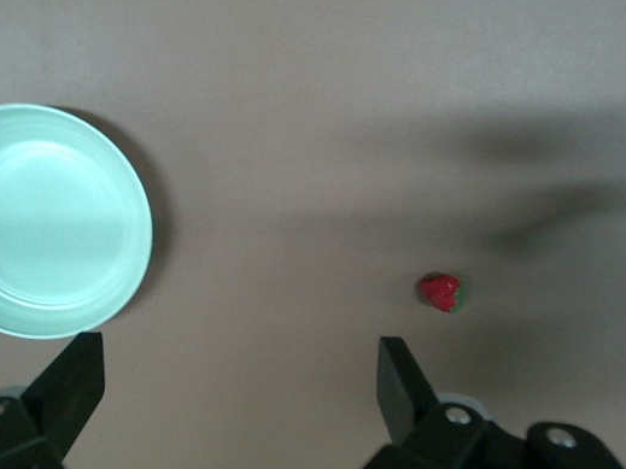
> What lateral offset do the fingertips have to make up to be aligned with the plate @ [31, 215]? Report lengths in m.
0.196 metres to the left
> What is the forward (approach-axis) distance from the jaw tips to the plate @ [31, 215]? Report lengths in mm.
239 millimetres
